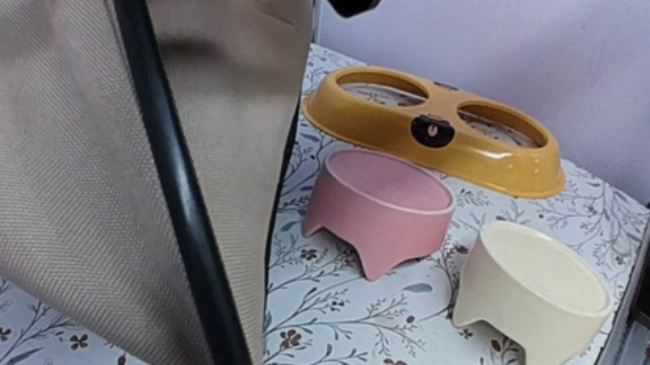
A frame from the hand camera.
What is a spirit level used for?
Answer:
It is used to check whether a surface is perfectly horizontal or vertical.
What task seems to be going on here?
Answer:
It may be handling or arranging pet feeding bowls, but no object is clearly being moved, so the exact task isn't certain.
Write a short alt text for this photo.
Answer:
Pink and cream footed bowls and a yellow double feeder stand on a floral-patterned surface beside a beige fabric item.
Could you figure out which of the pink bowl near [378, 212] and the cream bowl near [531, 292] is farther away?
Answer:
The pink bowl.
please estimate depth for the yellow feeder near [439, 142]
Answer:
48.9cm.
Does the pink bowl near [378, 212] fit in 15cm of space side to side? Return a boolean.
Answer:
True
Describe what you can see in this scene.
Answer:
A pink bowl, a cream bowl and a yellow holder with two round openings sit on a white surface with a floral and leaf pattern. A large piece of beige woven fabric with a dark edge fills the left side. Behind everything is a pale lilac wall.
